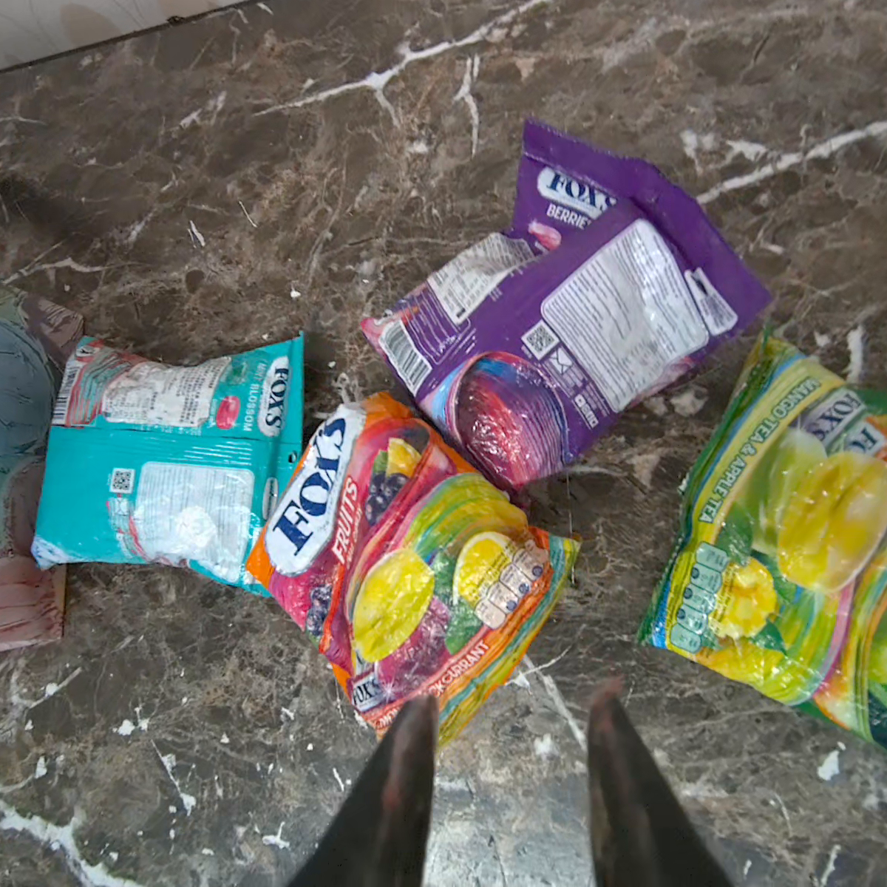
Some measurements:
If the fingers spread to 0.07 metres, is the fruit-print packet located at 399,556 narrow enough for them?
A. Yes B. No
B.

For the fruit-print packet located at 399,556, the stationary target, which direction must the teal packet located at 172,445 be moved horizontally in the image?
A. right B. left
A.

